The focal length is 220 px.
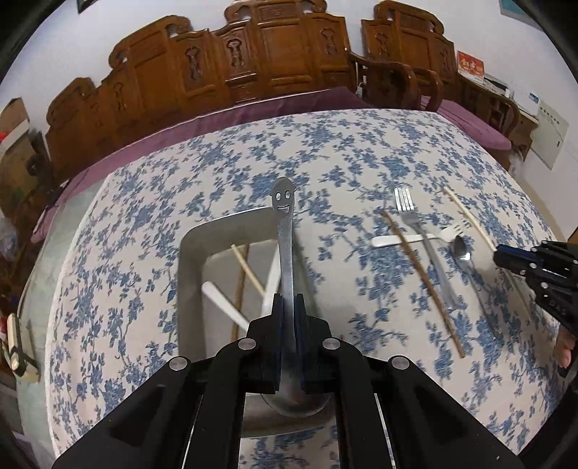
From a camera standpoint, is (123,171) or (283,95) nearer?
(123,171)

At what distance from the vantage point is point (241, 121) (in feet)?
2.592

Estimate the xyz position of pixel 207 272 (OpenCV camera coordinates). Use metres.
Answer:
(-0.098, 0.033, 0.254)

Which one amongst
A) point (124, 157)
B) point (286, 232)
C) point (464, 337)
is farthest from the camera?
point (124, 157)

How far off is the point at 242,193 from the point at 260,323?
26.9 cm

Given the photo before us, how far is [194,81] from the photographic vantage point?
0.835 m

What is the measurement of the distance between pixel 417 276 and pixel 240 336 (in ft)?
0.672

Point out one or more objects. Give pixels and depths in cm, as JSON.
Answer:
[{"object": "white plastic fork", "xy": [412, 239], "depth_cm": 25.0}, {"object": "smiley-handled spoon", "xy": [284, 231], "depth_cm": 14.2}, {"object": "dark chopstick", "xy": [424, 277], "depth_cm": 21.9}, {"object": "counter", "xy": [145, 202], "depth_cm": 36.6}, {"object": "small metal spoon", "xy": [462, 251], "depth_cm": 21.7}, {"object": "light chopstick", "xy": [247, 269], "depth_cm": 24.2}]

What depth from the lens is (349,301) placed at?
218 mm

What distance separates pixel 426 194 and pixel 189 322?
364 mm

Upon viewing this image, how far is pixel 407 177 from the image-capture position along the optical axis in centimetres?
32.2

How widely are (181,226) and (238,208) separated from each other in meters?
0.094

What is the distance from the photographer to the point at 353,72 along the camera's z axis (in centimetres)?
85.8

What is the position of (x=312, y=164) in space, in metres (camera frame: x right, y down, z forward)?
(0.041, -0.138, 0.359)

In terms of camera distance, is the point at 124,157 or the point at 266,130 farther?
the point at 124,157

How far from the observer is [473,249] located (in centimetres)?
22.9

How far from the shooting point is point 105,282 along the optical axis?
0.264m

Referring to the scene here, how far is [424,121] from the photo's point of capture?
1.515 feet
